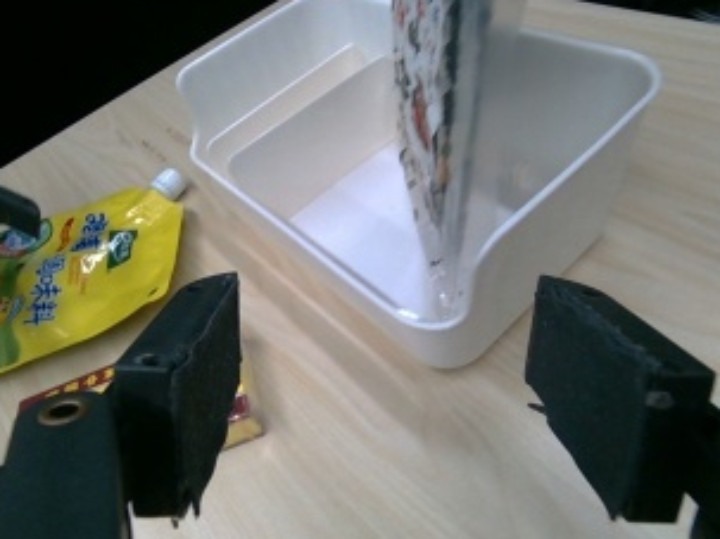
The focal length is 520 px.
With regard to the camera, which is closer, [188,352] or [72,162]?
[188,352]

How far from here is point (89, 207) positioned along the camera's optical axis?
37.9 centimetres

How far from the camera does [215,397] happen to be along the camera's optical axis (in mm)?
81

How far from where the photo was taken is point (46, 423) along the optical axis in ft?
0.201

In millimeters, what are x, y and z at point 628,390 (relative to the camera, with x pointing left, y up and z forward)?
(-37, -17, 73)

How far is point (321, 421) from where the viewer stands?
0.242 meters

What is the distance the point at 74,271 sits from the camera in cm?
32.7

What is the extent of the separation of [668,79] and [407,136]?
200 mm

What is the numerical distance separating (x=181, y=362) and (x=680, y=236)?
0.895 ft

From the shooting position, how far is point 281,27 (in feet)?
1.106

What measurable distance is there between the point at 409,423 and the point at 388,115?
20.8 centimetres

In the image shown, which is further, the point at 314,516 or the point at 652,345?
the point at 314,516

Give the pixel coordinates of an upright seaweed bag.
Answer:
[438,117]

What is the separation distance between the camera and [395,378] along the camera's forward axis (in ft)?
0.815

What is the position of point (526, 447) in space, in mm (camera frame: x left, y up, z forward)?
(-68, -74, 216)

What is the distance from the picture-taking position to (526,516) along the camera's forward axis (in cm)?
19.9

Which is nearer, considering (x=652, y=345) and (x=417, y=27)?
(x=652, y=345)

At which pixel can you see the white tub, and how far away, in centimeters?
[545,241], 20.7 centimeters

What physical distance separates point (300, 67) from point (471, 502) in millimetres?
289
